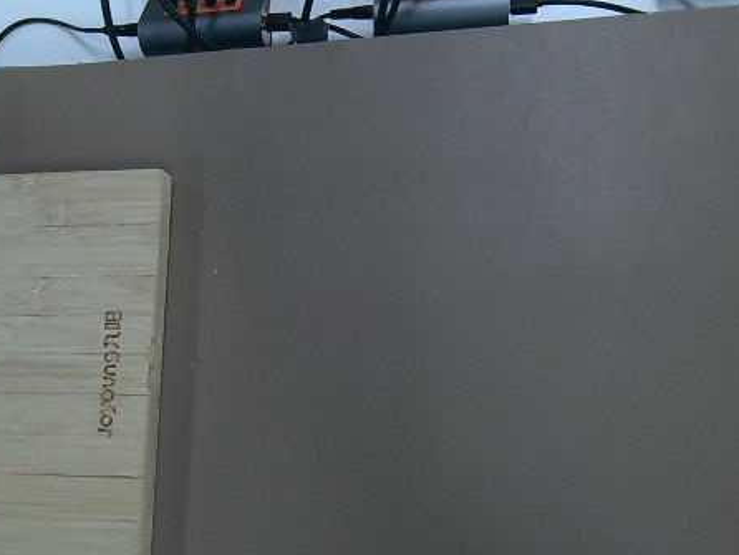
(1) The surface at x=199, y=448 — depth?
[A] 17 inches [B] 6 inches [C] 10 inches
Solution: [A] 17 inches
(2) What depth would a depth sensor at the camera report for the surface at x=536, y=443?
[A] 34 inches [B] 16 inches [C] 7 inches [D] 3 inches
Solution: [B] 16 inches
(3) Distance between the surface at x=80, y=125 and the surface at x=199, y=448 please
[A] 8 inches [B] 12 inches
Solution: [A] 8 inches
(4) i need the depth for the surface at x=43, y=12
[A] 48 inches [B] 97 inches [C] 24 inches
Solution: [C] 24 inches
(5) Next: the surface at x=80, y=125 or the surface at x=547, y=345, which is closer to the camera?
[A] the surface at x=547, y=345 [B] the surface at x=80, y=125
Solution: [A] the surface at x=547, y=345
